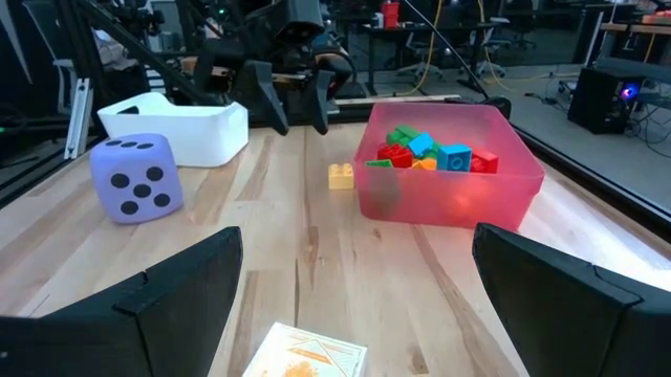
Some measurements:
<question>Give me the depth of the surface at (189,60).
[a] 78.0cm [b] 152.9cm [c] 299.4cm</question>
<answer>[b]</answer>
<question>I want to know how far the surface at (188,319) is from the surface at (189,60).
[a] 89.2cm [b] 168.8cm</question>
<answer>[b]</answer>
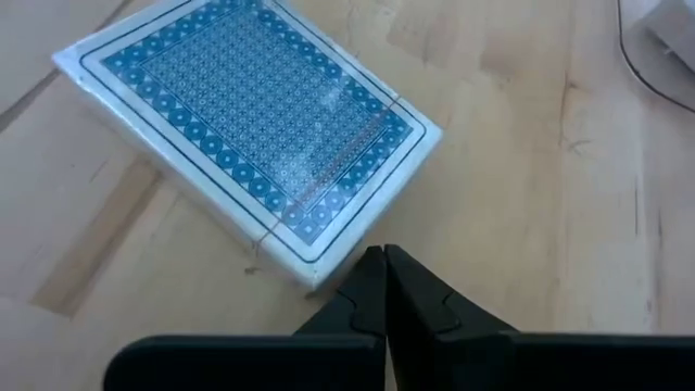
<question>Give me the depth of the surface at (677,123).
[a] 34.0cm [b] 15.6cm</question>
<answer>[b]</answer>
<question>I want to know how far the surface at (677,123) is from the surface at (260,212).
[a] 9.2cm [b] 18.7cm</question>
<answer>[b]</answer>
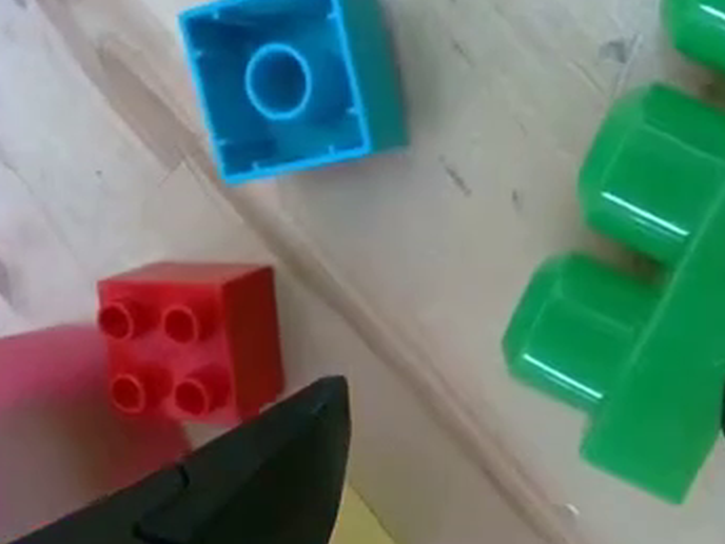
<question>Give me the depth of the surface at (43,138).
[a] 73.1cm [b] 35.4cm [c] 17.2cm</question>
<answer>[c]</answer>
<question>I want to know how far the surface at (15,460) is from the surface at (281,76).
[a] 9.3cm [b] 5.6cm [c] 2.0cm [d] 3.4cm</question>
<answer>[a]</answer>
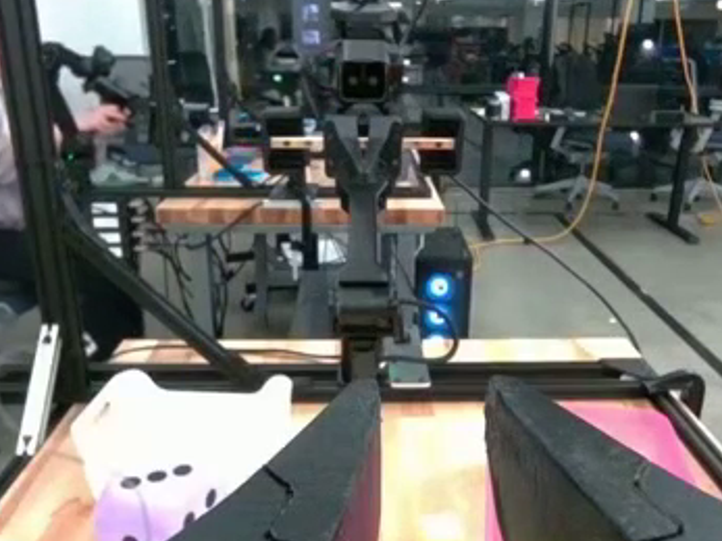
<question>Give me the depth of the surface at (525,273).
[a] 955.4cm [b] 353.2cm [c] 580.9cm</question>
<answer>[b]</answer>
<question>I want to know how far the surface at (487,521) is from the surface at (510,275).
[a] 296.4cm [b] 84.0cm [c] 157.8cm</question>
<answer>[a]</answer>
